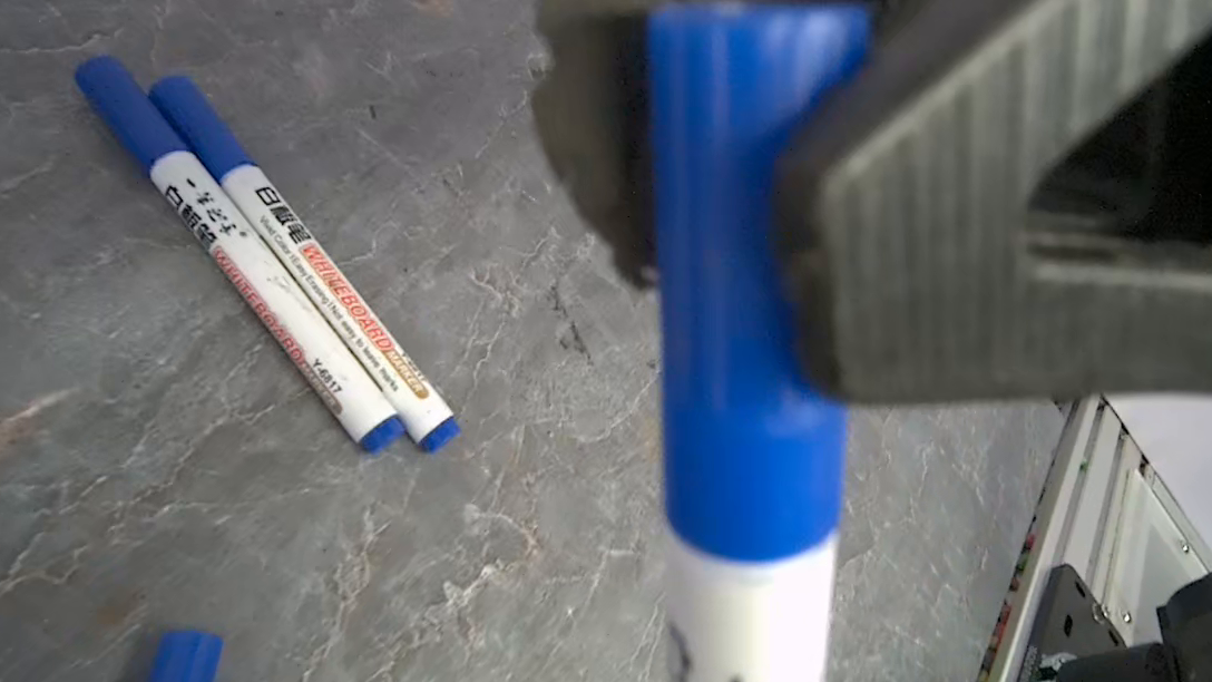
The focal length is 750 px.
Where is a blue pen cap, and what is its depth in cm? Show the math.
Position in the image: (743, 66)
Edges: (753, 561), (758, 6)
Size in pixels = sqrt((758 - 753)**2 + (561 - 6)**2) = 555 px
True size ~ 3.5 cm
Distance = focal length * true size / size in pixels = 750 * 3.5 / 555 = 4.7 cm
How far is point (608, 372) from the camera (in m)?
0.312
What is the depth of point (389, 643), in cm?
21.8
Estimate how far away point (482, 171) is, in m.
0.315
